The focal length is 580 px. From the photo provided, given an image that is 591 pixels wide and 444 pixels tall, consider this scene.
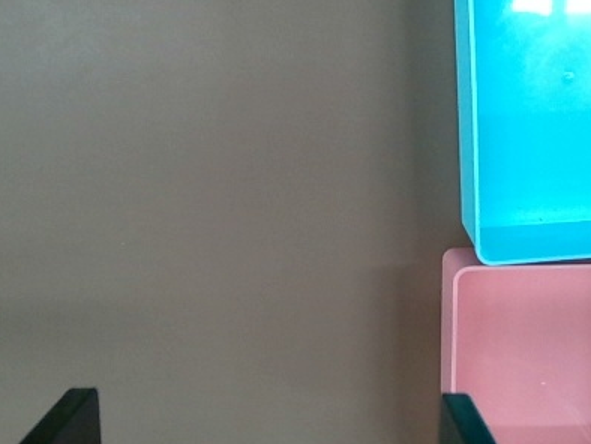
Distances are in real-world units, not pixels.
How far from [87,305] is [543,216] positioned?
1.640ft

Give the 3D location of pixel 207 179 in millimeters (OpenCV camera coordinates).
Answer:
(-91, -45, 611)

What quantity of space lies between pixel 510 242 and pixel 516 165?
3.44 inches

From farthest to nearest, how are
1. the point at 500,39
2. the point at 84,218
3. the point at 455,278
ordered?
the point at 84,218, the point at 500,39, the point at 455,278

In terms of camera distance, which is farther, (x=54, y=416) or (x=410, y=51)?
(x=410, y=51)

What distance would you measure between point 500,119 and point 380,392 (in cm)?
32.2

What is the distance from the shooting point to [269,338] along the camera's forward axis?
2.112 feet

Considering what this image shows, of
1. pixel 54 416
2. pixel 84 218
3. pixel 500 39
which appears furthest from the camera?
pixel 84 218

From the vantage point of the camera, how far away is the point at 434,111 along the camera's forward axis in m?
0.583

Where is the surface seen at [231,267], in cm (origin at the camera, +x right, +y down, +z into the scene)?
(-6.8, 4.8, 63.0)

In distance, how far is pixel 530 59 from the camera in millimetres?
568

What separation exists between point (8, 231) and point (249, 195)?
0.267 meters

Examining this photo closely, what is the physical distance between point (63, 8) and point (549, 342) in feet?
2.033

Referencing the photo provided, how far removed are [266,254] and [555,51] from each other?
361mm

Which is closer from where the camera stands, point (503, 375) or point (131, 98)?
point (131, 98)

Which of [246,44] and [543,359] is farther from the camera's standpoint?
[543,359]

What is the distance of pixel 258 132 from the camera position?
59.7cm

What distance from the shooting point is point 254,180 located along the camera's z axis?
1.996 ft

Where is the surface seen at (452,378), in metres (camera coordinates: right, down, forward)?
(0.152, 0.151, 0.563)

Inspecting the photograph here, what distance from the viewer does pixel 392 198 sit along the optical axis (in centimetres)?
60.4

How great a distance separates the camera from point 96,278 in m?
0.641

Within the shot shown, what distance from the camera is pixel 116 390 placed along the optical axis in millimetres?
668

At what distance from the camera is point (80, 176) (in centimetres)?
61.8
